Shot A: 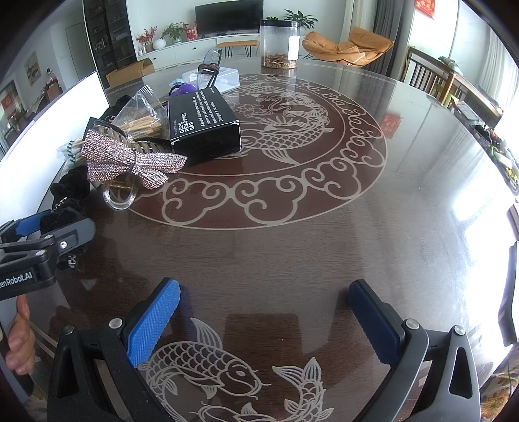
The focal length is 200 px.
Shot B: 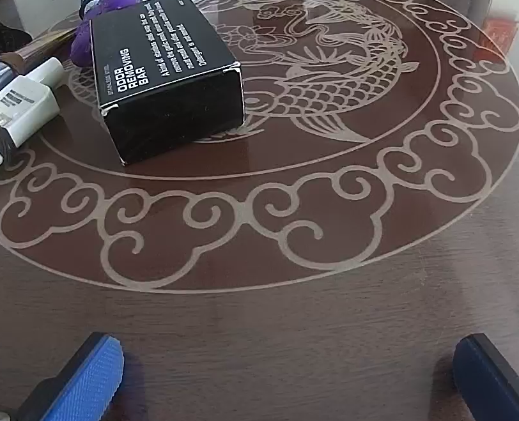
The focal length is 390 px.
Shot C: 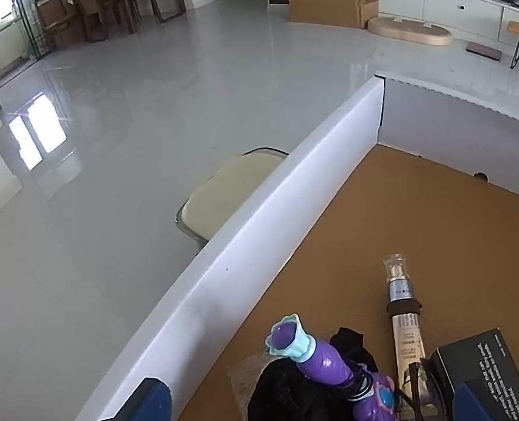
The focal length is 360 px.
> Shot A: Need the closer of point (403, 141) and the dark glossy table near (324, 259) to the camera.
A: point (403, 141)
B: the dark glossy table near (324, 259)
B
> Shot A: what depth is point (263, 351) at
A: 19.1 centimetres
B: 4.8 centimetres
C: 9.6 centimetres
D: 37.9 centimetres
C
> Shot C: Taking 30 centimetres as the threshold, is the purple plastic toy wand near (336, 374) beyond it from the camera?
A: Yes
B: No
B
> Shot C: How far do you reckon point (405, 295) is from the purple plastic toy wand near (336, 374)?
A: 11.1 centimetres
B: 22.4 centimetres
A
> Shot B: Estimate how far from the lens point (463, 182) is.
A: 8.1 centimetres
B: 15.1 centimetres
B
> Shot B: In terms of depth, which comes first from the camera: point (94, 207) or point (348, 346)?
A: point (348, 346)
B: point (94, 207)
A
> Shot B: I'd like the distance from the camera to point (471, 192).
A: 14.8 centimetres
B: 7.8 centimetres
A
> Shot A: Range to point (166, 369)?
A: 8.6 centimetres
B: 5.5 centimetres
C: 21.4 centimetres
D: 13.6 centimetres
A
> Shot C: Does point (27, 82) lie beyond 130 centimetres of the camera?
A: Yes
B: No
A
